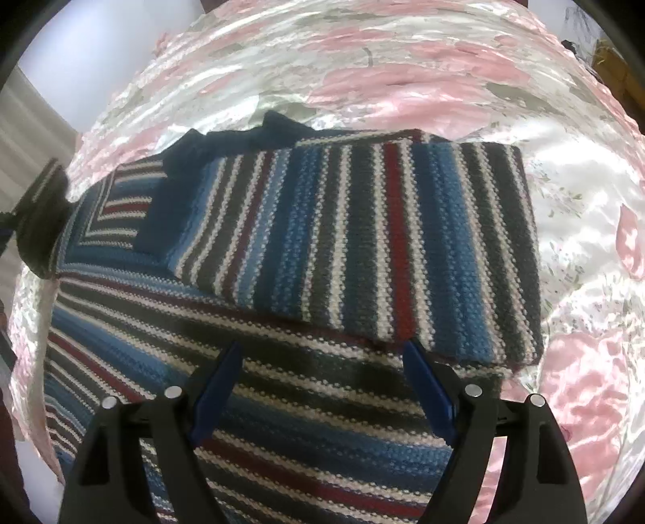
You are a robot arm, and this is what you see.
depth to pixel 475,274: 133 mm
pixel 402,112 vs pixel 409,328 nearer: pixel 409,328
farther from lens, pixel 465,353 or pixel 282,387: pixel 282,387
